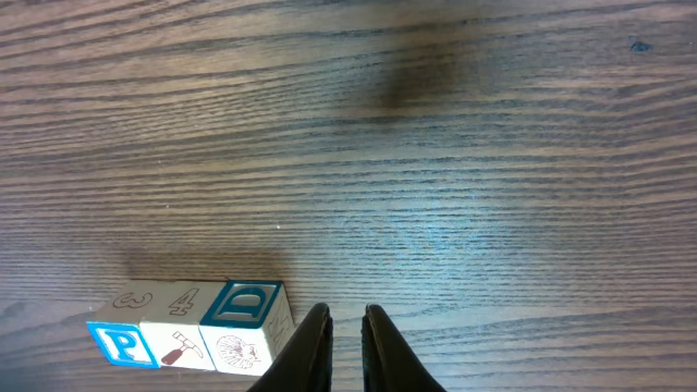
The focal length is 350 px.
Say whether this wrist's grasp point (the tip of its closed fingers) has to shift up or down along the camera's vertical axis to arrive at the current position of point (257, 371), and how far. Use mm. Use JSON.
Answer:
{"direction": "down", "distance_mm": 45}

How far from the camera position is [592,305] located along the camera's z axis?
14.6cm

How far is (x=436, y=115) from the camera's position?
0.122 meters

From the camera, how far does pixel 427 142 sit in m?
0.127

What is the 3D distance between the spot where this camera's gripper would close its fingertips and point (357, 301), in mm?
76

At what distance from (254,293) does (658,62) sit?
172mm

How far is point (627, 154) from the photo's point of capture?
117 millimetres

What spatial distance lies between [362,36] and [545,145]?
0.072 metres

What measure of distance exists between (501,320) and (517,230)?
0.159ft

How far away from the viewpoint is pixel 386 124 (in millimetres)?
127

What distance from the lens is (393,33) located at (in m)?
0.113

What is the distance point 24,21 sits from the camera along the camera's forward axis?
13.3cm

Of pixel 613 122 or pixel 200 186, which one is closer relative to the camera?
pixel 613 122

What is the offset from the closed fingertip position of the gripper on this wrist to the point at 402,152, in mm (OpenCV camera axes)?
(21, -50, 36)

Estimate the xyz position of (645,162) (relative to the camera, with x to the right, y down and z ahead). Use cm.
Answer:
(10.0, -1.1, 11.7)

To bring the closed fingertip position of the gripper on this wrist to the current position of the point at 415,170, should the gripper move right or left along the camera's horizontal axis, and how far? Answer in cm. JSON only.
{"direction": "right", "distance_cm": 2.7}

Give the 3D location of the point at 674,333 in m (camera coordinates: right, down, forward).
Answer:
(0.137, 0.058, 0.146)

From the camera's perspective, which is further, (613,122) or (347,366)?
(347,366)

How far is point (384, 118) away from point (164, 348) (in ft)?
0.472

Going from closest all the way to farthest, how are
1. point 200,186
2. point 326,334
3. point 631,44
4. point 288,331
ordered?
point 326,334 < point 631,44 < point 200,186 < point 288,331

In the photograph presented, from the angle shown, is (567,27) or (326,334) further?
(567,27)

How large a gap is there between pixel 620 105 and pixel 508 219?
0.051m

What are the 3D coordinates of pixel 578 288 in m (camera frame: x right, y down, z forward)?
(0.096, 0.039, 0.144)

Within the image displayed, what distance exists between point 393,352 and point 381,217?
8.2 cm

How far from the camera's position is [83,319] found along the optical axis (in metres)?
0.216

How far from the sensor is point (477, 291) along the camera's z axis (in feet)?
0.505

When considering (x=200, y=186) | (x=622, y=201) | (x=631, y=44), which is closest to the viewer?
(x=631, y=44)
